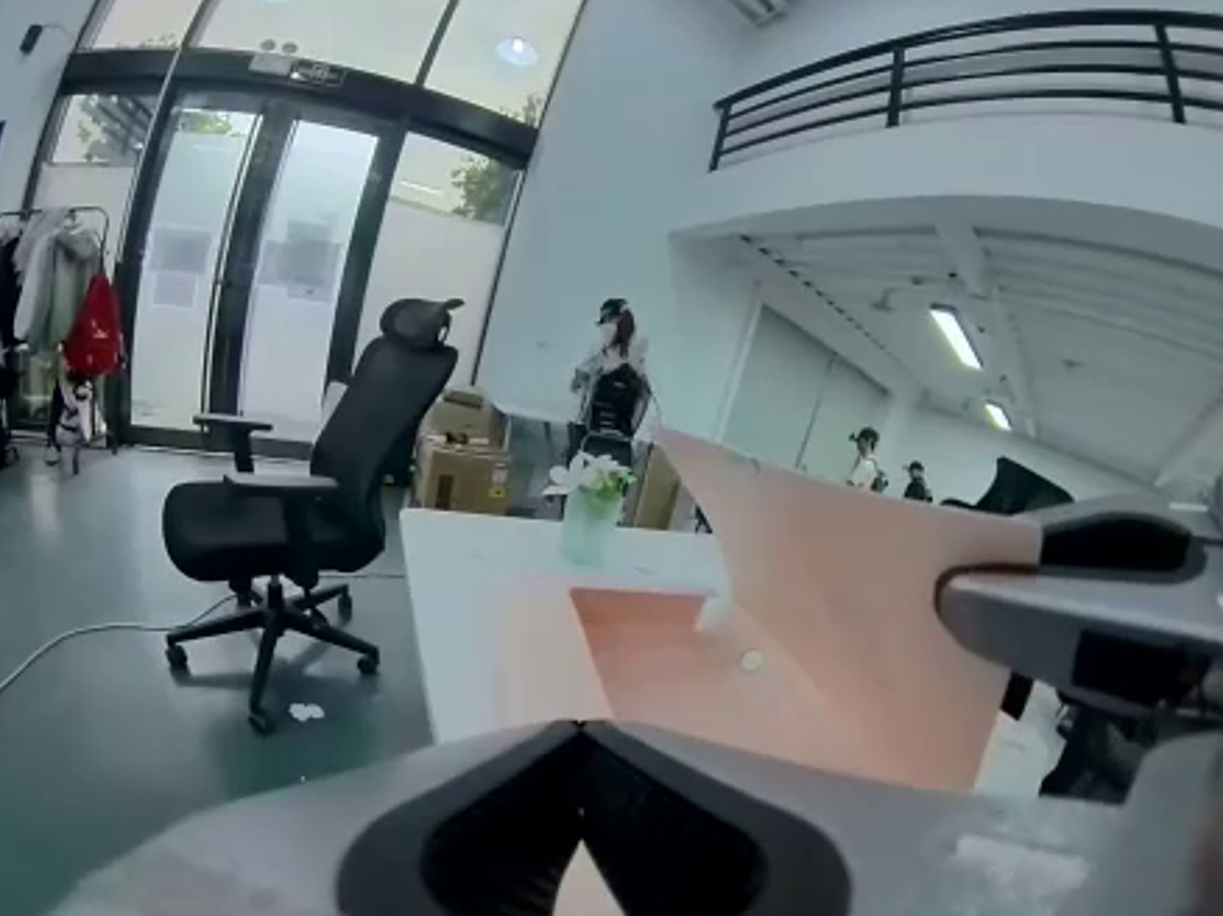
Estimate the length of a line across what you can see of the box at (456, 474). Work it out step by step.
True size ≈ 48.5 cm
Opposite edges: (418, 471), (507, 480)
Size in pixels = √((507 - 418)² + (480 - 471)²) = 89 px
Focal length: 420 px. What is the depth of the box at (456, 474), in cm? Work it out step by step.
Depth = focal length · true size / size in pixels = 420 · 48.5 / 89 = 228.9 cm
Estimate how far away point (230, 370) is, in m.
2.256
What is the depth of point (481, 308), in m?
2.823
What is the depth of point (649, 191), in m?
2.664
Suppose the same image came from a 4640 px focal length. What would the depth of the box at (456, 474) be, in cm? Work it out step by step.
Depth = focal length · true size / size in pixels = 4640 · 48.5 / 89 = 2528.5 cm
